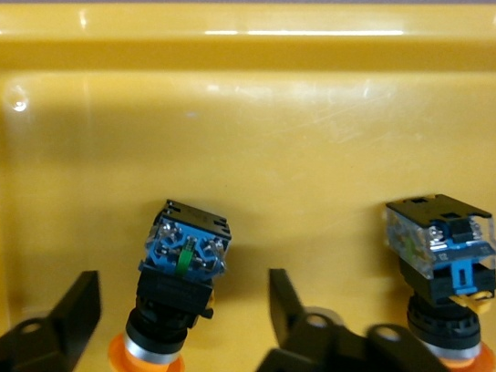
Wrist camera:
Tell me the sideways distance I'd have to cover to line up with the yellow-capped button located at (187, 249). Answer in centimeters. Right 0.2 centimeters.
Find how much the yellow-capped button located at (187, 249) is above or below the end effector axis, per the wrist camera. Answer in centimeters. Up 2.1 centimeters.
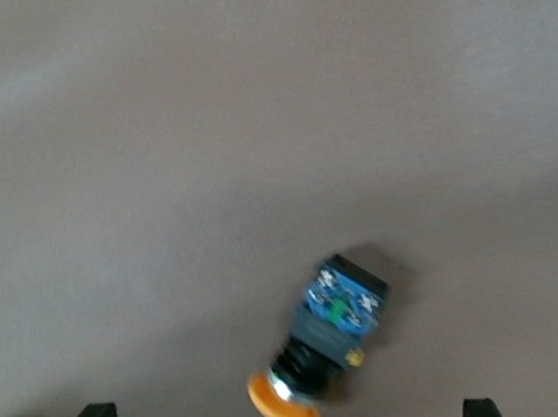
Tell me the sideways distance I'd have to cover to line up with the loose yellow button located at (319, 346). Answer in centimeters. Right 0.7 centimeters.
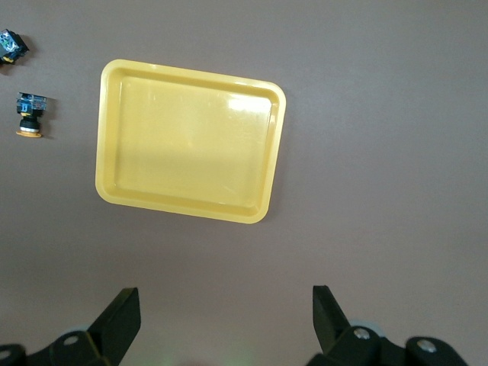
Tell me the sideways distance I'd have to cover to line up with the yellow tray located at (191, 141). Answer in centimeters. Left 9.0 centimeters.
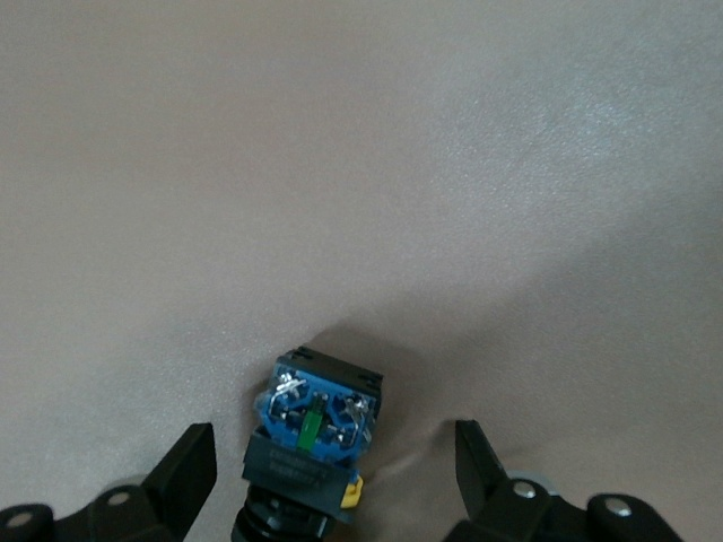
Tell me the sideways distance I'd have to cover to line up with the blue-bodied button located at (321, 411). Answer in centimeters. Left 0.2 centimeters.
